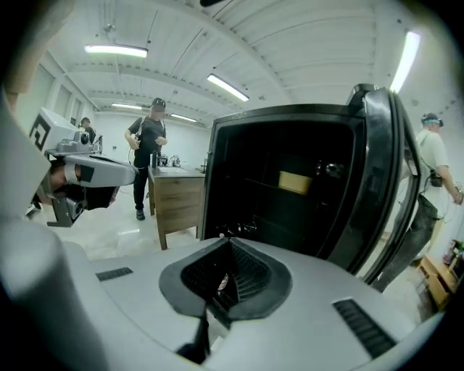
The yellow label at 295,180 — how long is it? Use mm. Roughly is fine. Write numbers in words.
ninety-three millimetres
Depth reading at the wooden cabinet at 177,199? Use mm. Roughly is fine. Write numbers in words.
eight hundred ninety-nine millimetres
